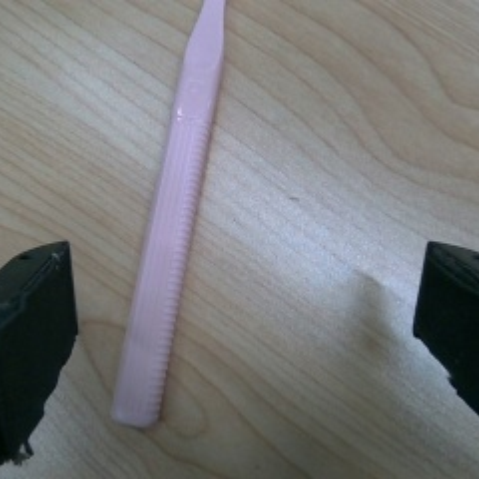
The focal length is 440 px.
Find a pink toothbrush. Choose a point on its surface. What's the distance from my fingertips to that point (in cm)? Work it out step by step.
Where the fingertips would meet: at (241, 264), depth ≈ 11.2 cm
Pink toothbrush: at (146, 346), depth ≈ 11.7 cm
Forward = object depth - fingertip depth = 11.7 - 11.2 = 0.5 cm
Right of the fingertips ≈ -2.5 cm
Down from the fingertips ≈ 2.3 cm
Straight-line distance = √(forward² + right² + down²) = √(0.5² + (-2.5)² + 2.3²) = 3.4 cm
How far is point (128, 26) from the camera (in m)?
0.146
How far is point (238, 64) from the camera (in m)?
0.139
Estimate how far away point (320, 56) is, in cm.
13.7
